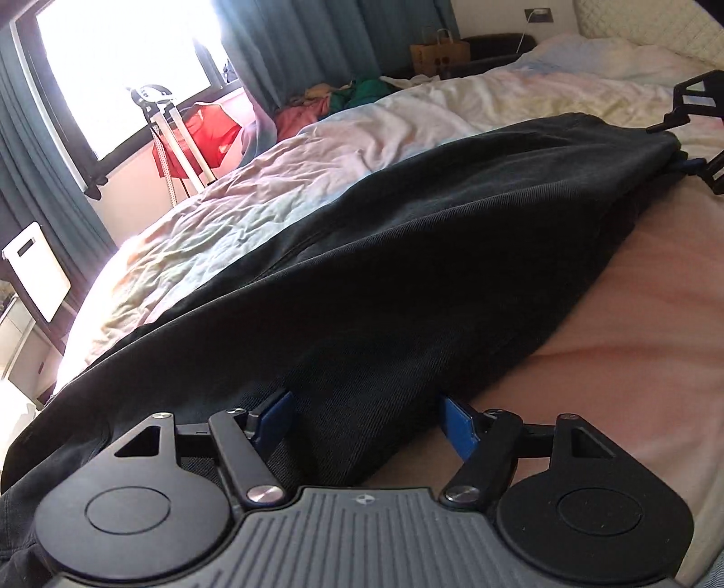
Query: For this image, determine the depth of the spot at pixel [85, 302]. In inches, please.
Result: 19.4 in
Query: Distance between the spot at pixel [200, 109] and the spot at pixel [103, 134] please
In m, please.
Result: 0.760 m
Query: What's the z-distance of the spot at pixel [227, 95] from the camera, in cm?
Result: 134.4 cm
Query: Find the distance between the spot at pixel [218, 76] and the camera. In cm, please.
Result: 131.2 cm
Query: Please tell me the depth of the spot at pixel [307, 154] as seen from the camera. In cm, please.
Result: 58.6 cm
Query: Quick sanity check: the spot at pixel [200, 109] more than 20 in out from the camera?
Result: yep
